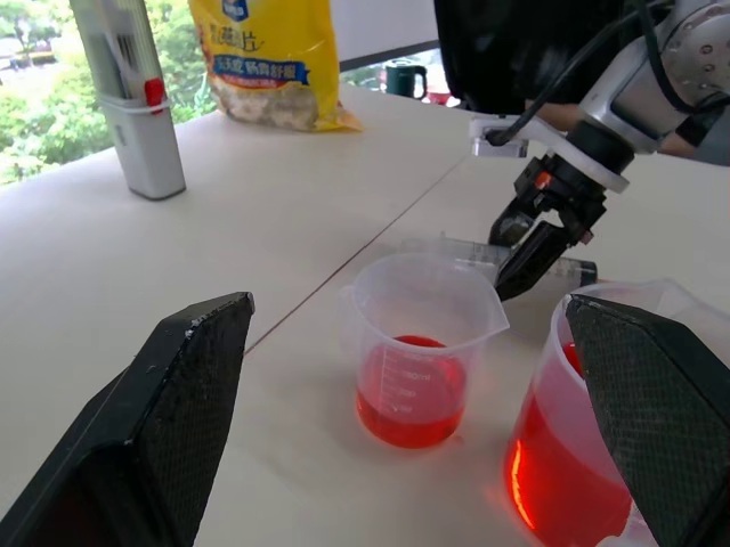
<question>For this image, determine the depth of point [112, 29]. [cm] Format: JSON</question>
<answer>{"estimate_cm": 39.1}</answer>
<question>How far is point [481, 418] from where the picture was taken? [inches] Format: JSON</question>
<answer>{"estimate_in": 10.4}</answer>
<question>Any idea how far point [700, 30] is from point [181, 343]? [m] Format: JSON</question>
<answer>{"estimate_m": 0.304}</answer>
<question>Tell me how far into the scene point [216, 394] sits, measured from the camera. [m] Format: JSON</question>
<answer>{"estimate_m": 0.078}</answer>
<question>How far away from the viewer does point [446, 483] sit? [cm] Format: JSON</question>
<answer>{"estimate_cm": 23.1}</answer>
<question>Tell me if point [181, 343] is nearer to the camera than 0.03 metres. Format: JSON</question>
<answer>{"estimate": false}</answer>
